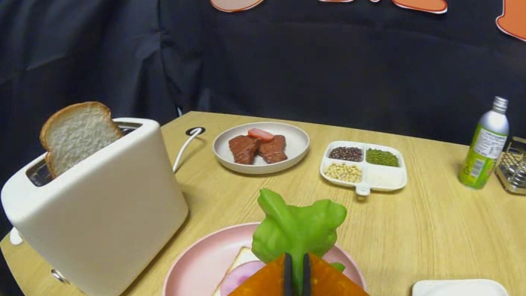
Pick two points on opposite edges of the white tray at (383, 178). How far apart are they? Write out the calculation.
Real size ≈ 17.1 cm
Edges: (320, 163), (406, 174)
Size in pixels = √((406 − 320)² + (174 − 163)²) = 87 px
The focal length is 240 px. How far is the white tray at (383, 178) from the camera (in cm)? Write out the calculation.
Distance from the camera = focal length × real size ÷ size in pixels = 240 × 17.1 ÷ 87 = 47.2 cm
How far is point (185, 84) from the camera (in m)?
0.896
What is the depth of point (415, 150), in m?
0.557
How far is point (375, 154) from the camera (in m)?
0.509
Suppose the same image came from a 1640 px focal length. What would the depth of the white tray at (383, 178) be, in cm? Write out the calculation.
Distance from the camera = focal length × real size ÷ size in pixels = 1640 × 17.1 ÷ 87 = 322.3 cm
